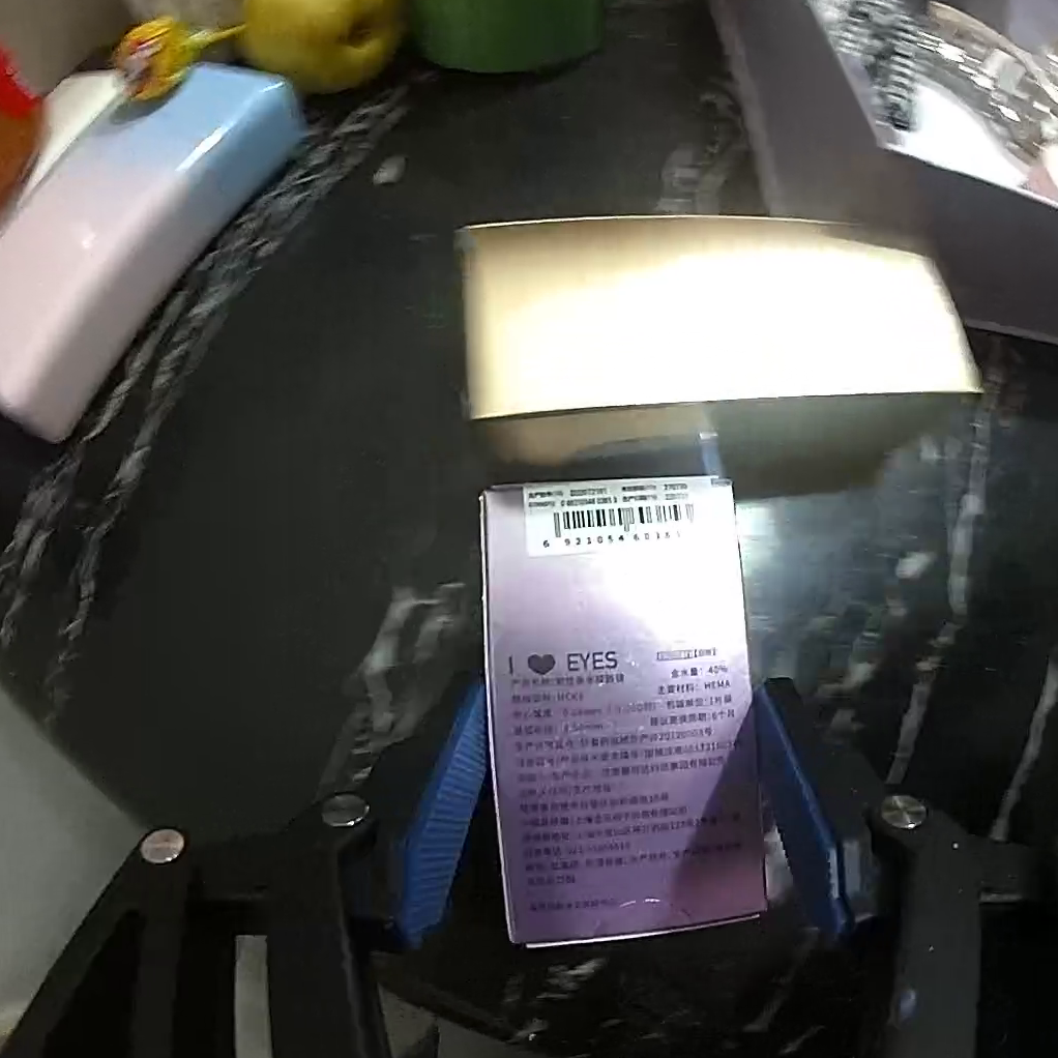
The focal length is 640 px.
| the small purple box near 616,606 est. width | 0.047 metres. |
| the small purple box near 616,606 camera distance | 0.115 metres. |
